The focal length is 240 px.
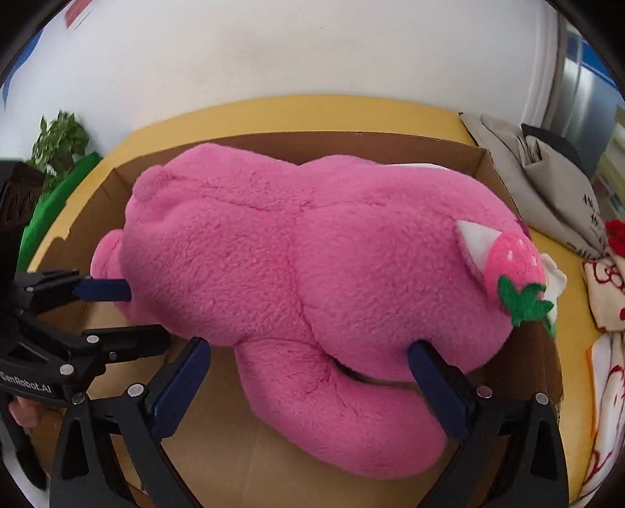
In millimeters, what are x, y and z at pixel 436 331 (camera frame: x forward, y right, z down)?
(95, 58, 29)

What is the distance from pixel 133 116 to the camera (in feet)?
1.835

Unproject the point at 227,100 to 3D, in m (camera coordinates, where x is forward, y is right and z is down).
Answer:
(0.535, -0.235, -0.482)

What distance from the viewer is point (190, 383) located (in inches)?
3.25

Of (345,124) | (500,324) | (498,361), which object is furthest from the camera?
(345,124)

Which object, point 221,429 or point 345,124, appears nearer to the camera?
point 221,429

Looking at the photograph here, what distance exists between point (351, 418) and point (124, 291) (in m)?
0.192

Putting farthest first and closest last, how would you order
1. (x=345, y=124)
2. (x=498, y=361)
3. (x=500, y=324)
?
(x=345, y=124), (x=498, y=361), (x=500, y=324)

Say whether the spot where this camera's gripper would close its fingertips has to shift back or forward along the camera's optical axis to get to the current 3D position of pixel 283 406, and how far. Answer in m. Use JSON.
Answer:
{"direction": "back", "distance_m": 0.022}

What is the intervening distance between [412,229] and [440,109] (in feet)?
1.885

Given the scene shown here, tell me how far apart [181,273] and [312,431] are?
107 millimetres

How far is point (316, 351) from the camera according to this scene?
12.2 centimetres

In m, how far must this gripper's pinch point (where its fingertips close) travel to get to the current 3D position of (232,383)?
0.081

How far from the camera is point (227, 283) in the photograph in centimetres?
11.7

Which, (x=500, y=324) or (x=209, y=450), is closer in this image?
(x=500, y=324)

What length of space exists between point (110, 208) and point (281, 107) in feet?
1.362

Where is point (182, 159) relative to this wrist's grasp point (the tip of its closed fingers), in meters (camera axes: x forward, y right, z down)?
(0.005, -0.087, -0.111)

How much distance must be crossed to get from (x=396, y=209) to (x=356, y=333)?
58mm

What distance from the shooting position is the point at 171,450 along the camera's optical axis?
0.126 metres

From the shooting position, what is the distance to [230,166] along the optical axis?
0.133 metres

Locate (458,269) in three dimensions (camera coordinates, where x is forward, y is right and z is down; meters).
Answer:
(0.089, 0.064, 0.000)

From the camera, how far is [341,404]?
0.108 m

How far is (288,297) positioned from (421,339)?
0.223ft

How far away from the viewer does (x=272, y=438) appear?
0.134 m

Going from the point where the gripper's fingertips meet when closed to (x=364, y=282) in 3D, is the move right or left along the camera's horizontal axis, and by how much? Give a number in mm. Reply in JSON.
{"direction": "right", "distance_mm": 23}

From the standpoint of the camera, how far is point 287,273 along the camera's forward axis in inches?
4.66
